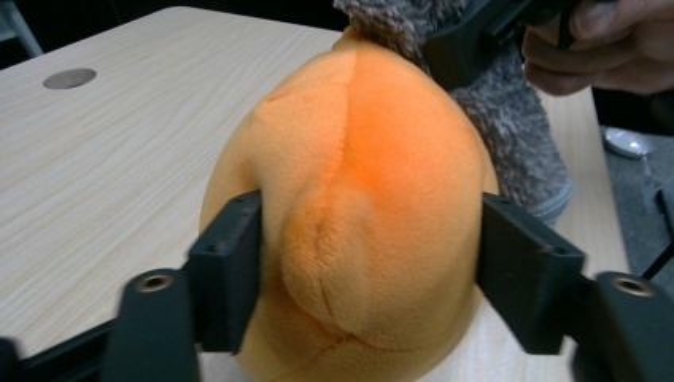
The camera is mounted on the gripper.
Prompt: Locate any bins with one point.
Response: bins not found

Prompt: Find any plush. Give the pixel, then the depth in inches.
Response: <374, 159>, 3 inches

